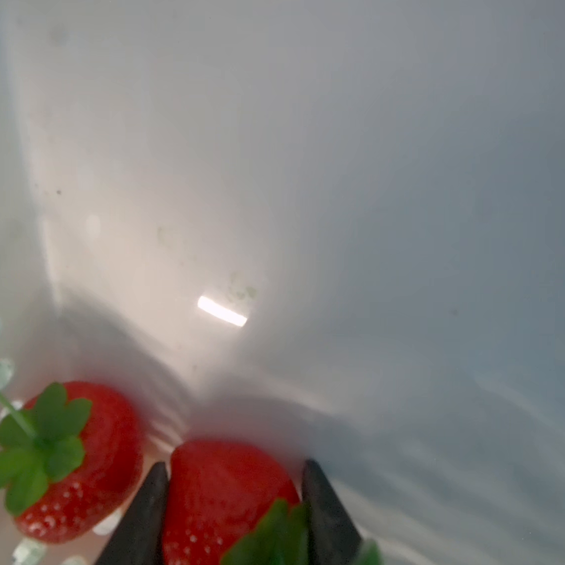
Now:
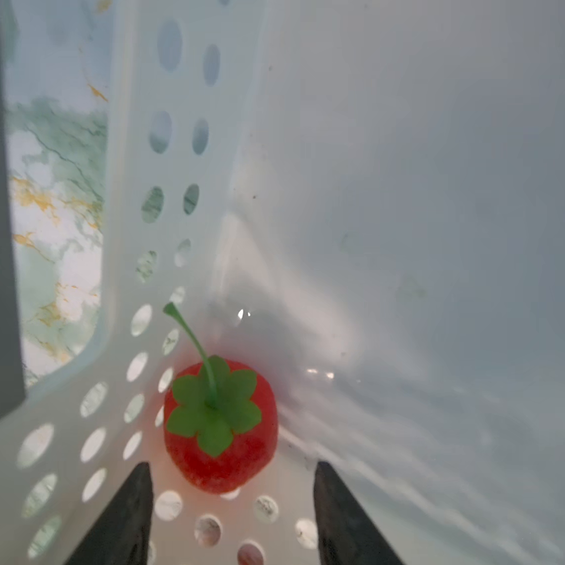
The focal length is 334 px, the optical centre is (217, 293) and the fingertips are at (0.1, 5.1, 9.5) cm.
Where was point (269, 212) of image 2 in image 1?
[78, 210]
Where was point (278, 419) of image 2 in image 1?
[155, 436]
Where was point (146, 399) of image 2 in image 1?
out of view
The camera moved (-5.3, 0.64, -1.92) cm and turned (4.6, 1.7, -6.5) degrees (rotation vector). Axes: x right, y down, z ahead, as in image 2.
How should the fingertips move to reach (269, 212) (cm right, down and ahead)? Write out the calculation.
In image 1: (78, 210)
Lens distortion: small
Without the rotation = (78, 210) rotated by (-4.6, -1.7, 6.5) degrees = (78, 222)
Parallax in x = 78 − 269 = -191 px
Pixels from centre = 78 − 217 = -139 px
Depth = (focal length × move right − pixels from centre × move ahead) / parallax = (334 × (-5.3) − (-139) × (-1.92)) / (-191) = (-1770.2 − 266.88) / (-191) = -2037.08 / (-191) = 10.7 cm
Right of the camera ≈ 1.7 cm
Down from the camera ≈ -2.4 cm
From the fingertips = (right, down, depth) − fingertips = (1.7, -2.4, 10.7) − (0.1, 5.1, 9.5) = (1.6, -7.5, 1.2) cm
Would the fingertips close on that exact spot? no
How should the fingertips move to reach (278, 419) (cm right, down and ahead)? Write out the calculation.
In image 1: (155, 436)
Lens distortion: small
Without the rotation = (155, 436) rotated by (-4.6, -1.7, 6.5) degrees = (124, 461)
Parallax in x = 124 − 278 = -154 px
Pixels from centre = 124 − 217 = -93 px
Depth = (focal length × move right − pixels from centre × move ahead) / parallax = (334 × (-5.3) − (-93) × (-1.92)) / (-154) = (-1770.2 − 178.56) / (-154) = -1948.76 / (-154) = 12.7 cm
Right of the camera ≈ 2.3 cm
Down from the camera ≈ 4.5 cm
From the fingertips = (right, down, depth) − fingertips = (2.3, 4.5, 12.7) − (0.1, 5.1, 9.5) = (2.2, -0.6, 3.2) cm
Would the fingertips close on that exact spot? no
